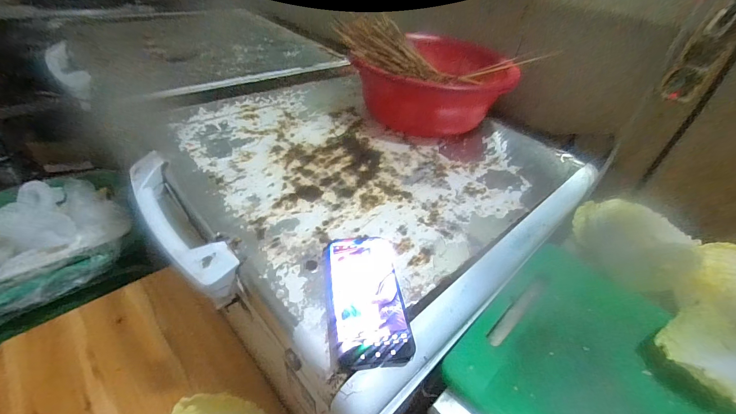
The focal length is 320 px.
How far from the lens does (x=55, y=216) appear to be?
0.93m

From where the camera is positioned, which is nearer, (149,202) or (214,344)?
(149,202)

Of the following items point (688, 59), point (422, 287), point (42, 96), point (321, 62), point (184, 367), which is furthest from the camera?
point (42, 96)

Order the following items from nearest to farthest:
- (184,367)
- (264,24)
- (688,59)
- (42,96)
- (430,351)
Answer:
(430,351) → (688,59) → (184,367) → (264,24) → (42,96)

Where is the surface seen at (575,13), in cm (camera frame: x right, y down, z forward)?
(40.5, -37.8, 62.2)

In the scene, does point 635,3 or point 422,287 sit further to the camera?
point 635,3

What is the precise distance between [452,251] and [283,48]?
2.910 feet

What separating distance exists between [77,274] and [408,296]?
33.16 inches

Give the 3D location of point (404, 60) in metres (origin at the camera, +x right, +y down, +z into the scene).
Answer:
(0.082, -0.322, 0.711)

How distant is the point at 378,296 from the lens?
0.36 m

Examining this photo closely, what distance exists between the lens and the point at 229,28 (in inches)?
43.59

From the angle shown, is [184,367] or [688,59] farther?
[184,367]

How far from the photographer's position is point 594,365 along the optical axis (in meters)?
0.39

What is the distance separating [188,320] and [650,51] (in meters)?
1.03

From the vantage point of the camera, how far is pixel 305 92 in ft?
2.58

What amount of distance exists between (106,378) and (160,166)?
43.2 centimetres

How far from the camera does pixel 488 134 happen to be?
696mm

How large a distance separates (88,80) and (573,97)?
1.09m

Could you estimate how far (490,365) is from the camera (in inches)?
15.42

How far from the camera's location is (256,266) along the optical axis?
0.39m

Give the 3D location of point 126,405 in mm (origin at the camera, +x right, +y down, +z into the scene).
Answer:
(-436, 358, 593)

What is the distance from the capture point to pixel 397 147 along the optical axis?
62.8 centimetres

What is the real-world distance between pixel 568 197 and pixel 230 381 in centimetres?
72.3
